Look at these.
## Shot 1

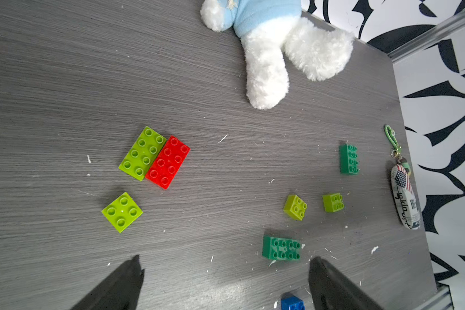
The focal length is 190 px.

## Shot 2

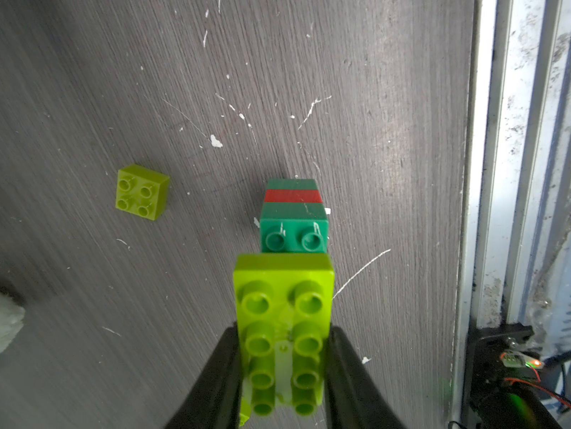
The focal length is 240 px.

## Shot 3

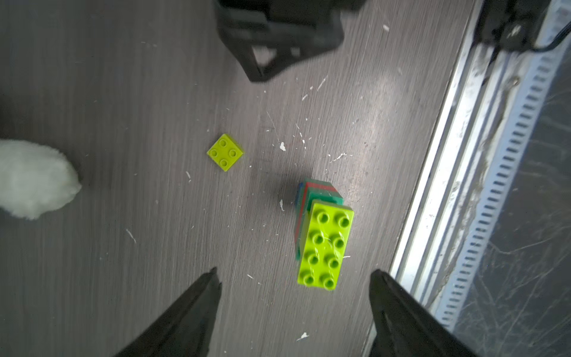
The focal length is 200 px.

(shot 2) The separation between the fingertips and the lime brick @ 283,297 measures 0.04 m.
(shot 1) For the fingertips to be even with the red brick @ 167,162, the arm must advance 0.16 m.
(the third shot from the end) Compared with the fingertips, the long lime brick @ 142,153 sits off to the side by 0.10 m to the left.
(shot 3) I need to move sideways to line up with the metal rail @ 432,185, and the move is 0.20 m to the right.
